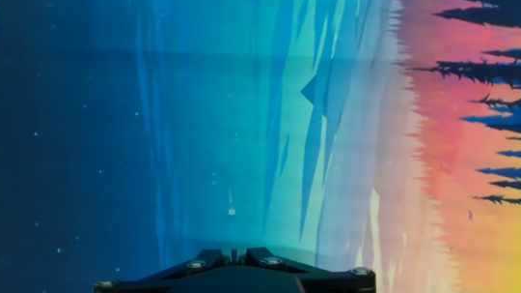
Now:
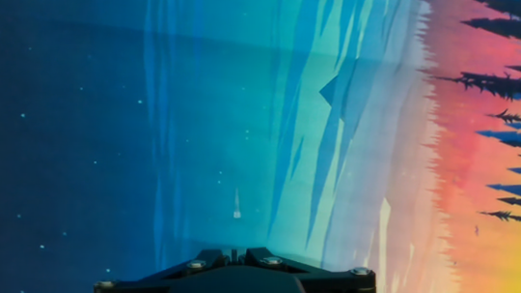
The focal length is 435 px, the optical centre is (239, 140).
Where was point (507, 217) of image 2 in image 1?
[501, 200]
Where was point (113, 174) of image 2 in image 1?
[117, 181]
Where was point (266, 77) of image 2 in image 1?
[250, 82]
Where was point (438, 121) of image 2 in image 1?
[419, 111]
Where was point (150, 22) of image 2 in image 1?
[141, 42]
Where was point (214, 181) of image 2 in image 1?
[209, 182]
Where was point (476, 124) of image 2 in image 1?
[458, 110]
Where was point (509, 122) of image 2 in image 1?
[493, 106]
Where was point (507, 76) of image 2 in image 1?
[484, 62]
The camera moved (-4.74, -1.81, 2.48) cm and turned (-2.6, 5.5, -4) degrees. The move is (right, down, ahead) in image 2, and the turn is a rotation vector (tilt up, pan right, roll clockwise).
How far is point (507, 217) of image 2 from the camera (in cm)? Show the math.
Match in image 1: (501, 200)
Lens distortion: small
With the camera's turn undone = (501, 200) rotated by (2.6, -5.5, 4) degrees = (442, 193)
Shift in x = 442 - 507 = -65 px
Pixels from centre = 442 - 239 = 203 px
Depth = (focal length * move right - pixels from centre * move ahead) / shift = (435 * (-4.74) - 203 * 2.48) / (-65) = (-2061.9 - 503.44) / (-65) = -2565.34 / (-65) = 39.5 cm
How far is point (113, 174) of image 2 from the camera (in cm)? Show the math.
Match in image 1: (117, 181)
Lens distortion: small
With the camera's turn undone = (117, 181) rotated by (2.6, -5.5, 4) degrees = (69, 152)
Shift in x = 69 - 113 = -44 px
Pixels from centre = 69 - 239 = -170 px
Depth = (focal length * move right - pixels from centre * move ahead) / shift = (435 * (-4.74) - (-170) * 2.48) / (-44) = (-2061.9 - (-421.6)) / (-44) = -1640.3 / (-44) = 37.3 cm
